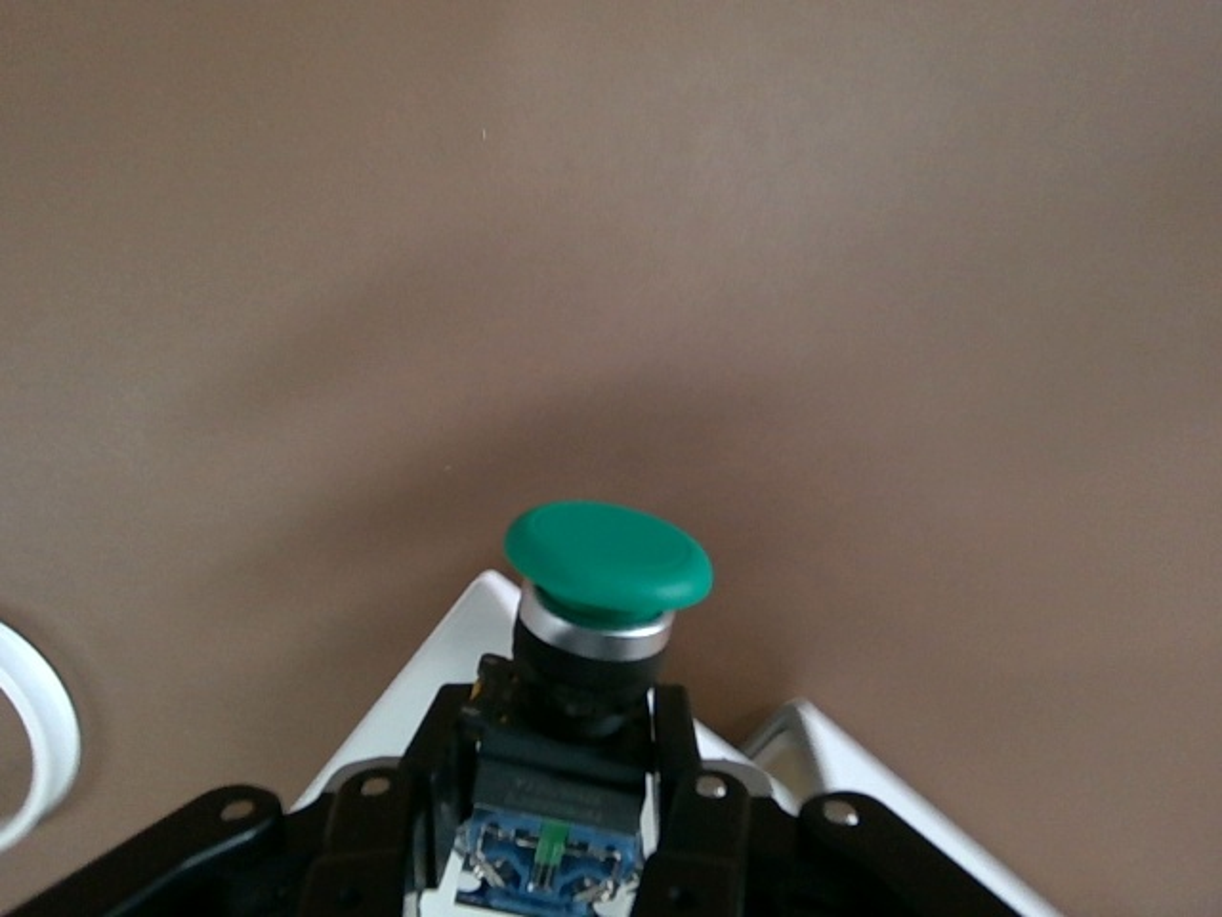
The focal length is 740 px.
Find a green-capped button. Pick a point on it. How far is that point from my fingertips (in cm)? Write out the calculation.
Where the fingertips would meet: at (567, 730), depth ≈ 16.4 cm
Green-capped button: at (613, 564), depth ≈ 13.2 cm
Forward = object depth - fingertip depth = 13.2 - 16.4 = -3.2 cm
Right of the fingertips ≈ 1.0 cm
Down from the fingertips ≈ -4.1 cm
Distance = sqrt(forward^2 + right^2 + down^2) = sqrt((-3.2)^2 + 1.0^2 + (-4.1)^2) = 5.3 cm
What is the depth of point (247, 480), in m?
0.400
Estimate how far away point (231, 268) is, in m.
0.375
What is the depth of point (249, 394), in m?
0.389
